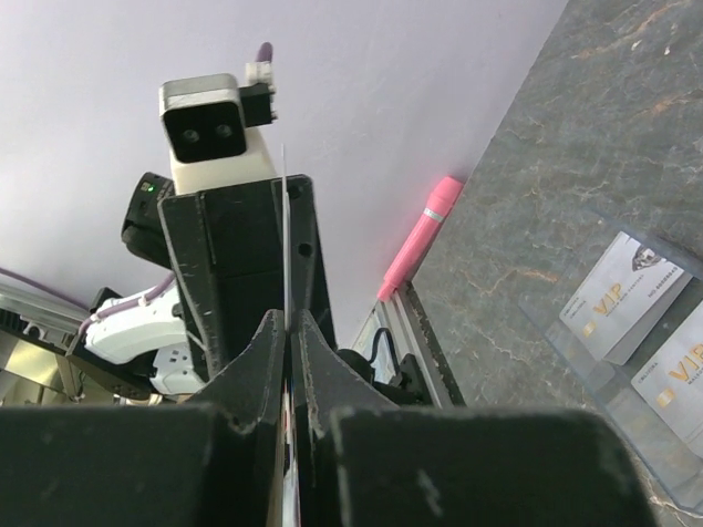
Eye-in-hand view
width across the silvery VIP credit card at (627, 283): 8 centimetres.
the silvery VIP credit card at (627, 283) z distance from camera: 34 centimetres.
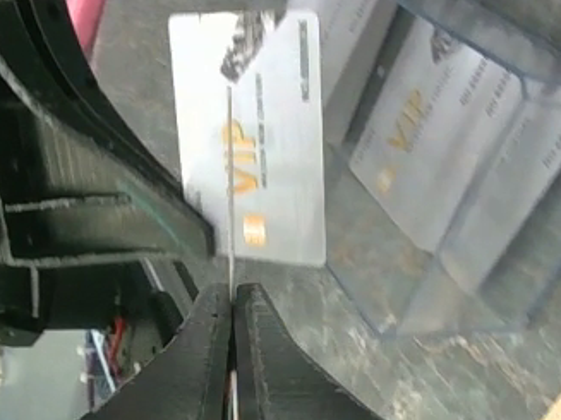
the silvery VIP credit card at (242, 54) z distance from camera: 24 centimetres.
